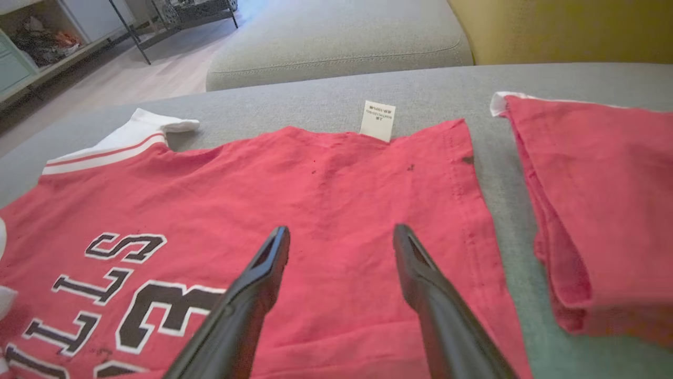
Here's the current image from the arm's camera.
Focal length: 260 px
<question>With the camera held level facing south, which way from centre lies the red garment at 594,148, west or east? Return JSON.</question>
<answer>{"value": "west"}</answer>
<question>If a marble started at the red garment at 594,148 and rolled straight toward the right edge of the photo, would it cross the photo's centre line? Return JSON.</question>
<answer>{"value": "no"}</answer>
